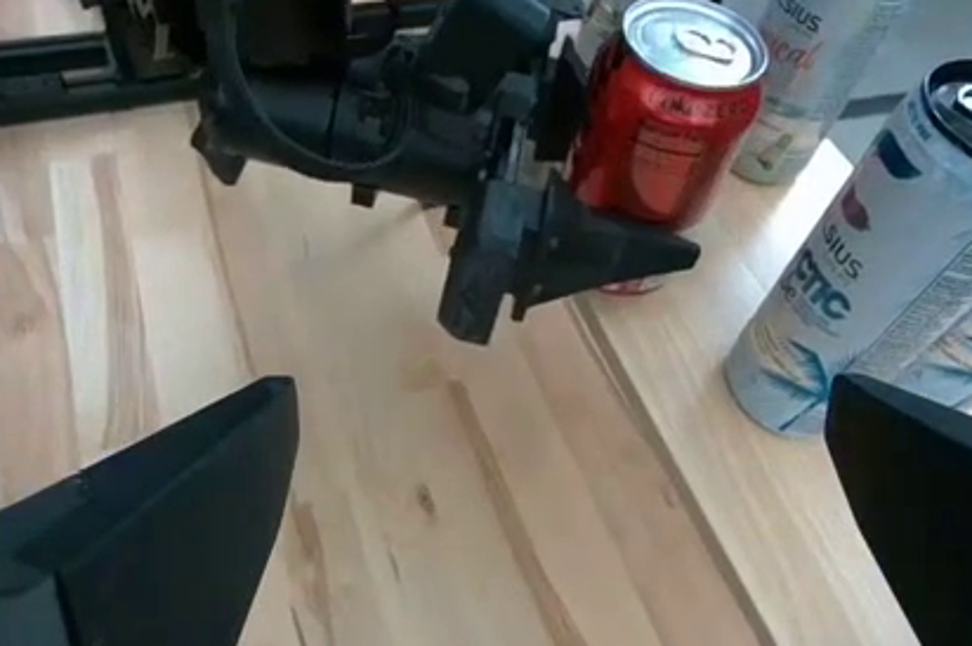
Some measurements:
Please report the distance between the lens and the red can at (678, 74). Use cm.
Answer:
around 26.4 cm
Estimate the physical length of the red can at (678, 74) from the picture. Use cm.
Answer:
around 8.5 cm
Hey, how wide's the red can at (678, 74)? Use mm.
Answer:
around 58 mm
